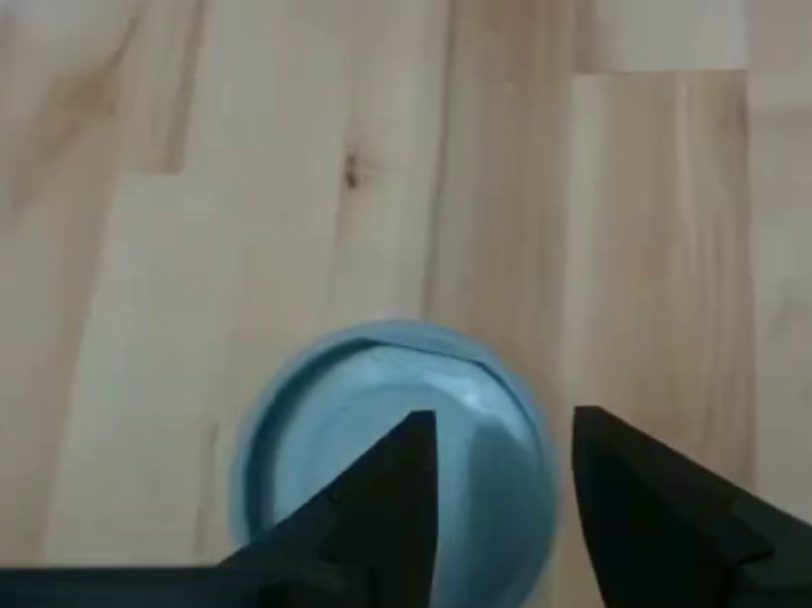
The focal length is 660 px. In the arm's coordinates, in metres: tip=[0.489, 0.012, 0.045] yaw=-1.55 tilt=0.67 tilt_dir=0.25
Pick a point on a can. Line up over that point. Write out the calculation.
Can: pixel (489, 483)
Where the gripper would land: (512, 450)
Gap right in the picture ≈ -0.004 m
Gap up in the picture ≈ -0.006 m
Picture right, in the arm's axes = (cos(yaw), sin(yaw)) = (cos(-1.55), sin(-1.55)) = (0.021, -1.000)
Picture up, in the arm's axes = (-sin(yaw), cos(yaw)) = (1.000, 0.021)
Move = gap right × picture right + gap up × picture up = -0.004 × (0.021, -1.000) + (-0.006) × (1.000, 0.021) = (-0.006, 0.004) m
New position = tip + move = (0.489, 0.012) + (-0.006, 0.004) = (0.483, 0.016) m
Distance to move = √((-0.006)² + 0.004²) = 0.007 m
Lined up before the move (within 0.02 m)? 0.007 < 0.02, so yes
